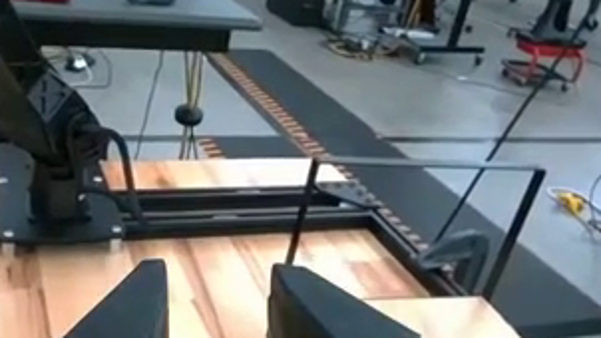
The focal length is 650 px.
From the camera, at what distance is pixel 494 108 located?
14.146 feet

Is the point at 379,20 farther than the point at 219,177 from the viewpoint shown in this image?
Yes

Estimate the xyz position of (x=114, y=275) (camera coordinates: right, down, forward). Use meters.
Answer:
(-0.178, 0.102, 0.594)

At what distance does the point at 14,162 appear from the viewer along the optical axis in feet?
2.223

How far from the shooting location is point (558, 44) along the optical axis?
16.516ft

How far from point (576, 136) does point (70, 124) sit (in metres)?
3.925

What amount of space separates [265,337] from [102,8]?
59.4 cm

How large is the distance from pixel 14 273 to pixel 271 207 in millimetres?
315

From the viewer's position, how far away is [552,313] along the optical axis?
233.5cm

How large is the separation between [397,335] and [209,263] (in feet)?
1.926

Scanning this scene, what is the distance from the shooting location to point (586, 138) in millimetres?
4117

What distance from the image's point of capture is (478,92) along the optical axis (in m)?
4.562

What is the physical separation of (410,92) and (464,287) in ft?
11.735

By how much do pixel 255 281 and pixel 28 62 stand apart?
30.3 centimetres

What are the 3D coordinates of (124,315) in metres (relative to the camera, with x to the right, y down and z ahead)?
(-0.022, 0.018, 0.078)

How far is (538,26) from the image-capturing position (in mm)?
5001

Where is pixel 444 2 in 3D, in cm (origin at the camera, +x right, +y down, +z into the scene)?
(106.4, -127.8, 527.8)

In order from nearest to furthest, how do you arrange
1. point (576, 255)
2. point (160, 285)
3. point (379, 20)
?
point (160, 285)
point (576, 255)
point (379, 20)

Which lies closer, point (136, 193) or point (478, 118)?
point (136, 193)

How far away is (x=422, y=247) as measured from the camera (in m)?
0.737

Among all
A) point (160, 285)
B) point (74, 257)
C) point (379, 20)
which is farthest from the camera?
point (379, 20)

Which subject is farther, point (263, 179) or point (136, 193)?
point (263, 179)

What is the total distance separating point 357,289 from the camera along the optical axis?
674mm
